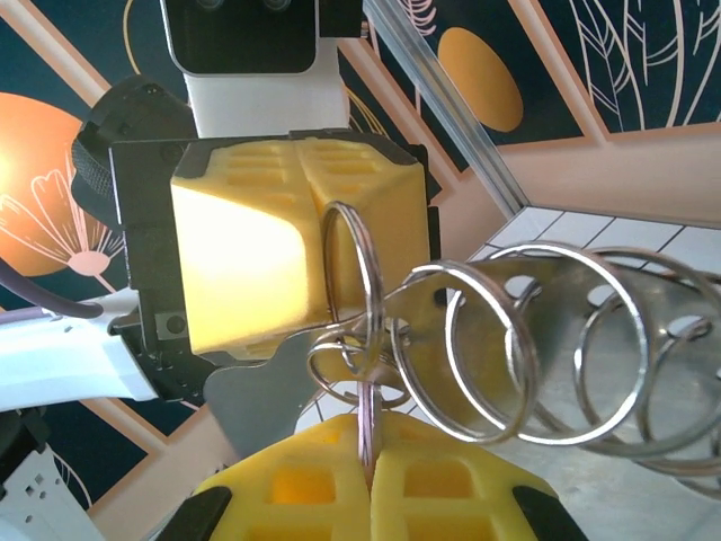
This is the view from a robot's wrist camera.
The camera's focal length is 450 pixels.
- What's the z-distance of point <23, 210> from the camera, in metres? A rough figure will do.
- The camera is 0.65 metres from point <23, 210>.
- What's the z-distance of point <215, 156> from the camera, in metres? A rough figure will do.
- The camera is 0.10 metres from point <215, 156>.
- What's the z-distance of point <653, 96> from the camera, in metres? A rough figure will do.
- The camera is 0.45 metres from point <653, 96>.
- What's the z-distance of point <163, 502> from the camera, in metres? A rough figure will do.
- The camera is 0.80 metres from point <163, 502>.
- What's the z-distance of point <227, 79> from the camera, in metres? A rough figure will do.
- The camera is 0.13 metres from point <227, 79>.
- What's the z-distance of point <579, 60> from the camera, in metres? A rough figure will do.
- The camera is 0.49 metres from point <579, 60>.
